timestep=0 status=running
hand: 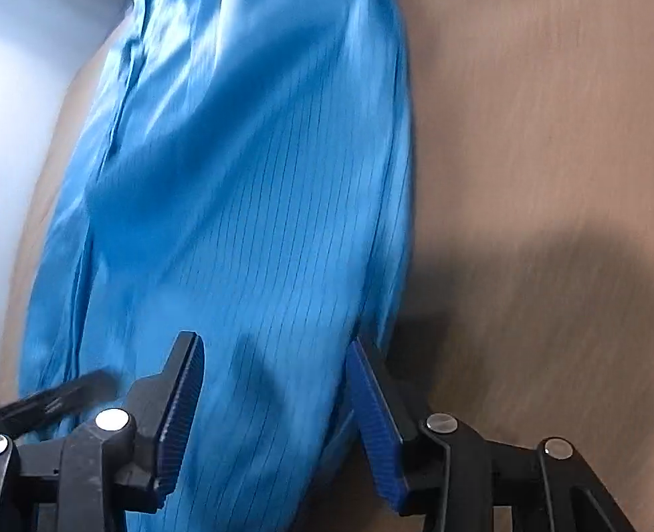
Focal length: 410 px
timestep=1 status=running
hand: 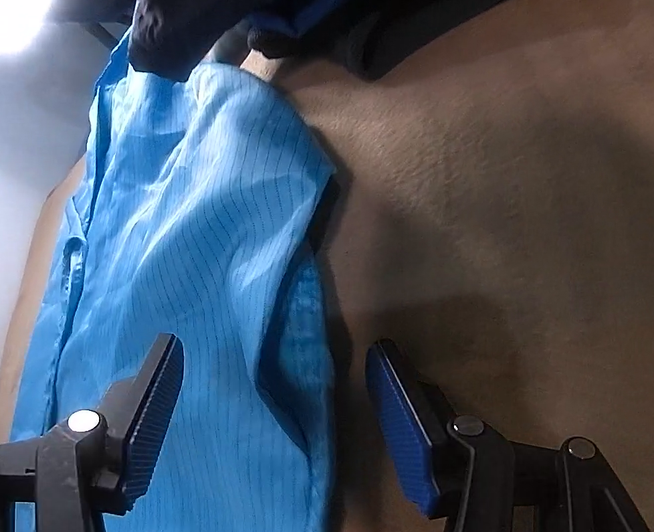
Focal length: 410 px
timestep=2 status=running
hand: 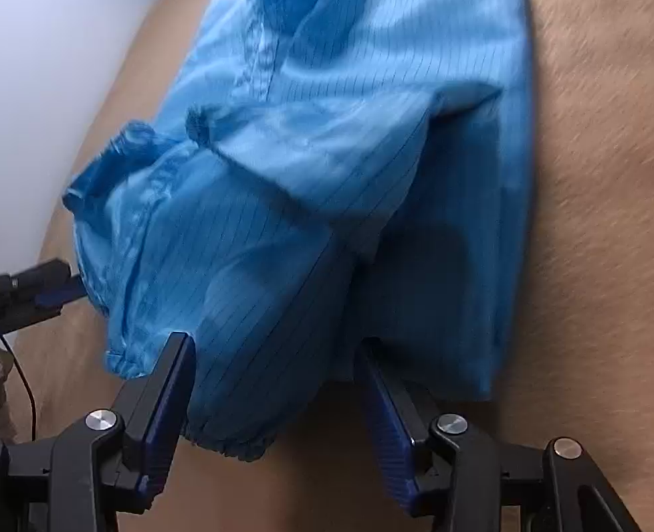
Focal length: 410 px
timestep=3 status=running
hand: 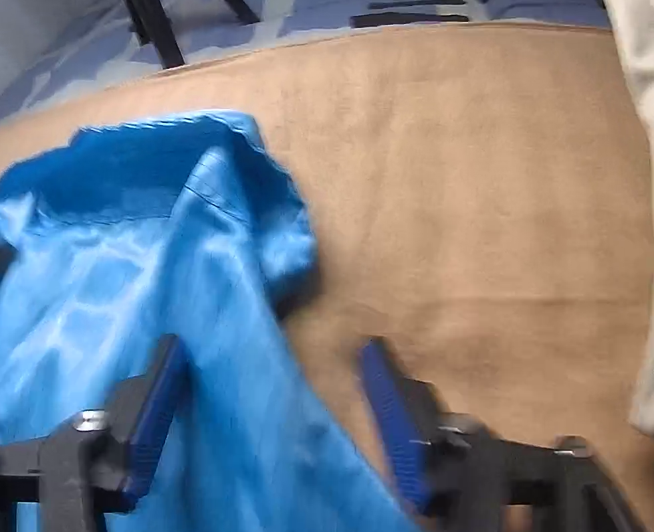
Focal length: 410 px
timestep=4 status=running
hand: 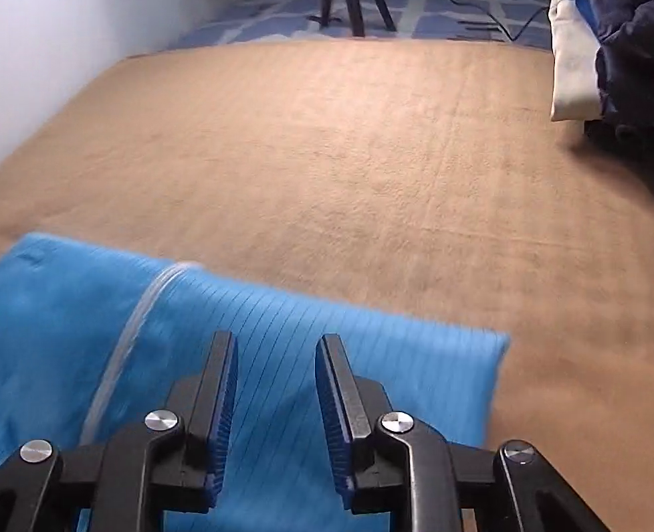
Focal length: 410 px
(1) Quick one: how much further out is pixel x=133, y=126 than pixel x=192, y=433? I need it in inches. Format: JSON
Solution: {"estimate_in": 11.6}
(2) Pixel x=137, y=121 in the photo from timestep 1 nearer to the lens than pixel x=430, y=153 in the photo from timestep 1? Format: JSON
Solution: {"estimate": false}
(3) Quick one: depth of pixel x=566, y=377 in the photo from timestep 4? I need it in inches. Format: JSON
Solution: {"estimate_in": 7.1}
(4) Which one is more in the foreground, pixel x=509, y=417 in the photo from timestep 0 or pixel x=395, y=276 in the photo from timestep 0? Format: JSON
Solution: {"estimate": "pixel x=509, y=417 in the photo from timestep 0"}
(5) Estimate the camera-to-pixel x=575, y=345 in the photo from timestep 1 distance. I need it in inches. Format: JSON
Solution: {"estimate_in": 3.9}
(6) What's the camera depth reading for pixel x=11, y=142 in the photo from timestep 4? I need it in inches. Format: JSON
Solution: {"estimate_in": 15.2}
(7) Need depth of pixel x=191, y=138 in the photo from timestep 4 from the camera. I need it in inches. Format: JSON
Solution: {"estimate_in": 13.3}
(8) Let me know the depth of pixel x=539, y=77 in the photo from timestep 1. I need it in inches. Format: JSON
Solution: {"estimate_in": 4.7}
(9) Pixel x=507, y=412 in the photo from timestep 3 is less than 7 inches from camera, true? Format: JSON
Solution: {"estimate": true}
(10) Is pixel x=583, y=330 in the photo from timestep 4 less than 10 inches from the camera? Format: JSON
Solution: {"estimate": true}
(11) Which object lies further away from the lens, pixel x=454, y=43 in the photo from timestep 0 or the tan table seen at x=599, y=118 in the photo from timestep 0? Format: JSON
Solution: {"estimate": "pixel x=454, y=43 in the photo from timestep 0"}
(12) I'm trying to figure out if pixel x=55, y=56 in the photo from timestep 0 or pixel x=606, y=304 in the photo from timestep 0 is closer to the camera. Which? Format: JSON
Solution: {"estimate": "pixel x=606, y=304 in the photo from timestep 0"}
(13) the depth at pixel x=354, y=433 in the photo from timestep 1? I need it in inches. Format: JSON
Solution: {"estimate_in": 5.4}
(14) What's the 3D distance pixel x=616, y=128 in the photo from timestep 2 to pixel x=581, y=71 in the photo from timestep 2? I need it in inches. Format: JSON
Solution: {"estimate_in": 1.2}
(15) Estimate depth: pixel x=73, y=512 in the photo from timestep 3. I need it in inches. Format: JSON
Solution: {"estimate_in": 2.0}
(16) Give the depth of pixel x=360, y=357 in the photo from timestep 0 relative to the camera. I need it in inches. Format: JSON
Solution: {"estimate_in": 4.4}
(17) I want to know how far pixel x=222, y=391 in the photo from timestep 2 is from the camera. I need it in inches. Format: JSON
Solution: {"estimate_in": 4.6}
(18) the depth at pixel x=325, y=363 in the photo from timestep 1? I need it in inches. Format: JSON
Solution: {"estimate_in": 5.6}
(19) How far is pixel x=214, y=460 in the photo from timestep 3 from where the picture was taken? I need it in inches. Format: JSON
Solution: {"estimate_in": 4.4}
